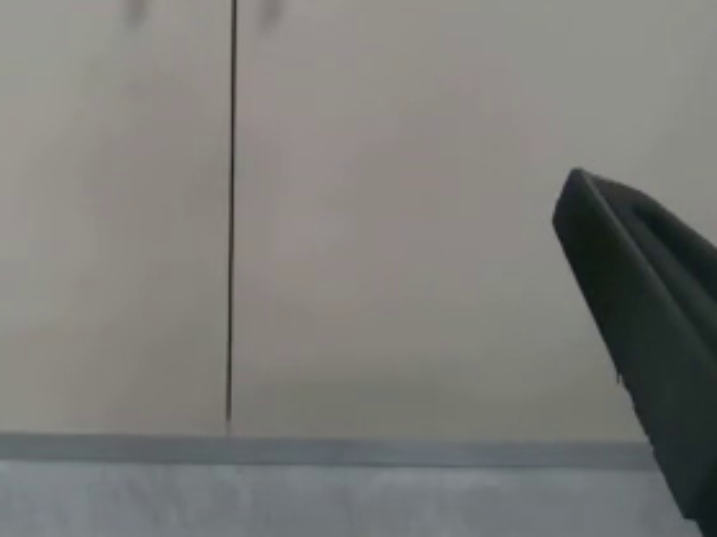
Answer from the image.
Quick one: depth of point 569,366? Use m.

0.697 metres

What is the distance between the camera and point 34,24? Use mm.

444 millimetres

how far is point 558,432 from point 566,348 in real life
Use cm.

10.6 centimetres

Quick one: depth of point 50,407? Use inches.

26.2 inches

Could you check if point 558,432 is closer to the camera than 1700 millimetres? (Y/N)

Y

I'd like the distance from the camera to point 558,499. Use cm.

83.6 centimetres

